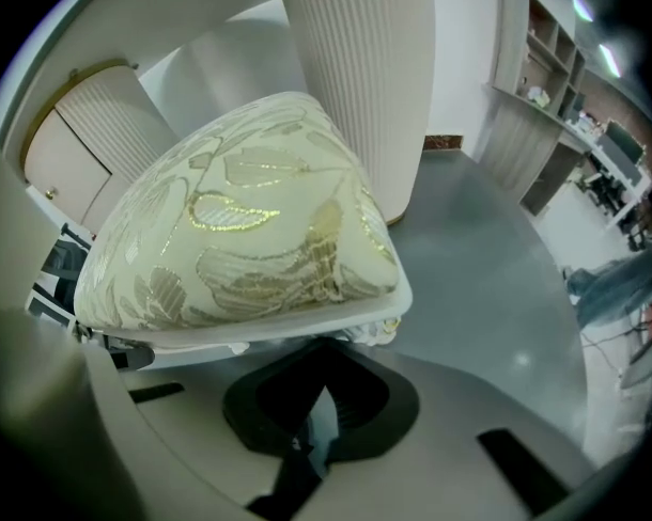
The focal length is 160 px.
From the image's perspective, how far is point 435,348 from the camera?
32.6 cm

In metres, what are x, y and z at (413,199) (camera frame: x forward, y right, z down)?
(0.538, 0.324, -0.229)

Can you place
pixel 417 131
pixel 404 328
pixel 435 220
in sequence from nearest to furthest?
pixel 417 131 < pixel 404 328 < pixel 435 220

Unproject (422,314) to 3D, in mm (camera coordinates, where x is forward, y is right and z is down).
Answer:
(370, 250, 139)

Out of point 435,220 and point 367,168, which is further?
point 435,220

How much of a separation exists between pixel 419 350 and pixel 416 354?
13 mm

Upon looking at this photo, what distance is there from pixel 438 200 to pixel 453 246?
20.4 centimetres

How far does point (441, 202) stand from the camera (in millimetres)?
513

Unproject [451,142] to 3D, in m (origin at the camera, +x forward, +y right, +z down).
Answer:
(0.623, 0.677, -0.637)

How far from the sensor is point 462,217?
1.541ft

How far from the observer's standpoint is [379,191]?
1.245 ft

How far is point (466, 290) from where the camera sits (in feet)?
1.202

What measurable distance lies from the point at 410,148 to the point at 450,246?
1.046 feet

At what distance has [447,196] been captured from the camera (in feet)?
1.707

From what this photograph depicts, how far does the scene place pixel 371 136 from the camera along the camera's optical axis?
0.266m

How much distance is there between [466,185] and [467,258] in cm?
38.7

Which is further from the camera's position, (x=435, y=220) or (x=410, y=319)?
(x=435, y=220)

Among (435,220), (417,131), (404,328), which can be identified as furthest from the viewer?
(435,220)

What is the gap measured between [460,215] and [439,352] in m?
0.469

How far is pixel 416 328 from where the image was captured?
35.9 centimetres

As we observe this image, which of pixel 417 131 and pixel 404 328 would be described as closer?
pixel 417 131

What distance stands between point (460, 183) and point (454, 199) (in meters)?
0.129

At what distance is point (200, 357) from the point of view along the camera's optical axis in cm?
38.2
